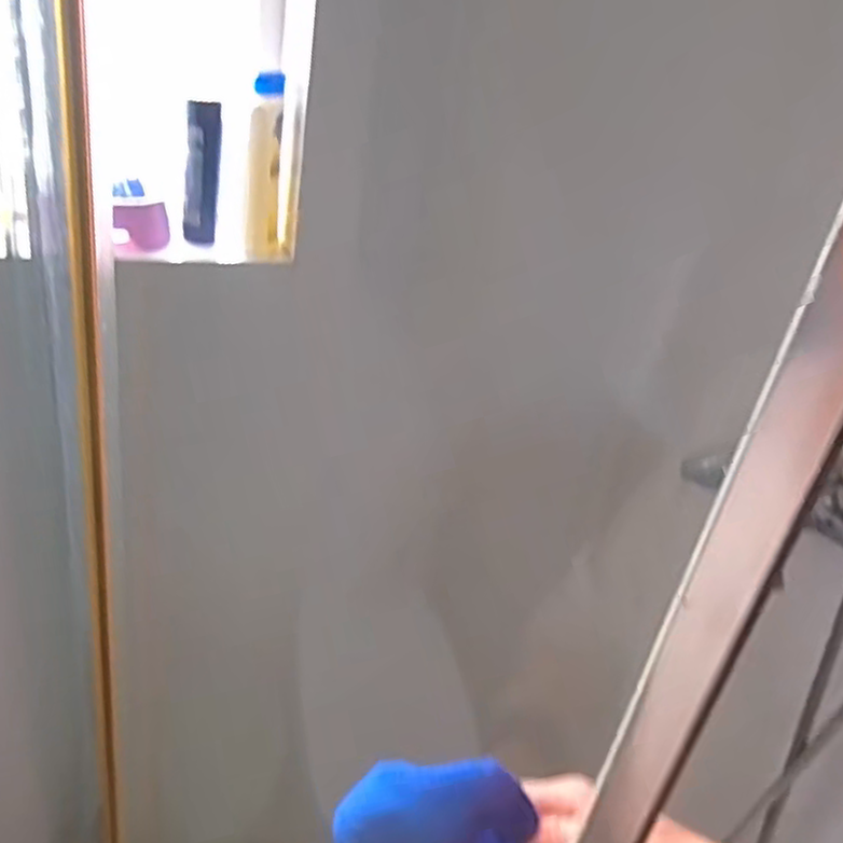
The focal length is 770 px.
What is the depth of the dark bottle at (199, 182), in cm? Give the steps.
Endpoints: (204, 100), (198, 246)
Real size ≈ 17.2 cm
Size in the image = √((204 − 198)² + (246 − 100)²) = 146 px
Depth = focal length × real size ÷ size in the image = 770 × 17.2 ÷ 146 = 90.7 cm
